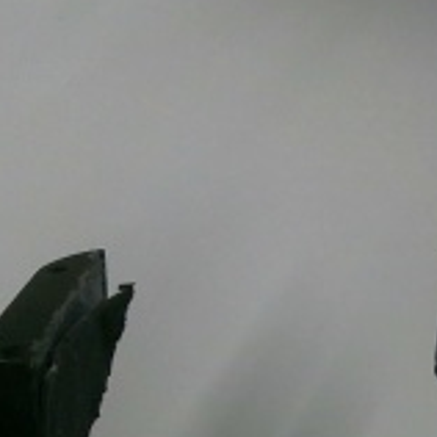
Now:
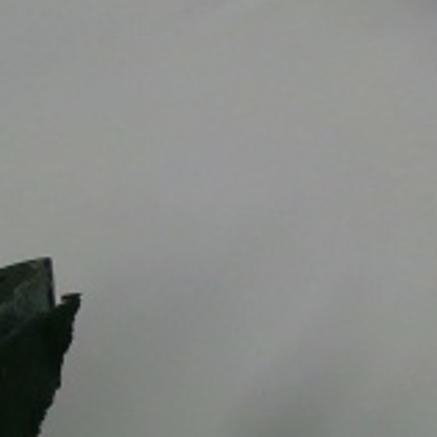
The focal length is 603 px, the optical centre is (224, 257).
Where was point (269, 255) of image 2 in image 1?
[155, 279]
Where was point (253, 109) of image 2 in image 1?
[133, 119]
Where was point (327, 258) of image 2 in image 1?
[216, 274]
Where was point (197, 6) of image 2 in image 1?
[71, 10]
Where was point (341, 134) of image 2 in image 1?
[226, 136]
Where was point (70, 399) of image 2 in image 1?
out of view
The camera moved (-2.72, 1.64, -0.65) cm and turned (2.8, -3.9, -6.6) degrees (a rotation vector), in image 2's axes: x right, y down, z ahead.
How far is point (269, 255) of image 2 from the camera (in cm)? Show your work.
In image 1: (155, 279)
Lens distortion: small
Corrected for the turn = (155, 279) rotated by (-2.8, 3.9, 6.6) degrees = (192, 303)
Shift in x = 192 − 269 = -77 px
Pixels from centre = 192 − 224 = -32 px
Depth = (focal length × move right − pixels from centre × move ahead) ÷ shift = (603 × (-2.72) − (-32) × (-0.65)) ÷ (-77) = (-1640.16 − 20.8) ÷ (-77) = -1660.96 ÷ (-77) = 21.6 cm
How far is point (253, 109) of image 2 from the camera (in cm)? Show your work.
In image 1: (133, 119)
Lens distortion: small
Corrected for the turn = (133, 119) rotated by (-2.8, 3.9, 6.6) degrees = (190, 143)
Shift in x = 190 − 253 = -63 px
Pixels from centre = 190 − 224 = -34 px
Depth = (focal length × move right − pixels from centre × move ahead) ÷ shift = (603 × (-2.72) − (-34) × (-0.65)) ÷ (-63) = (-1640.16 − 22.1) ÷ (-63) = -1662.26 ÷ (-63) = 26.4 cm
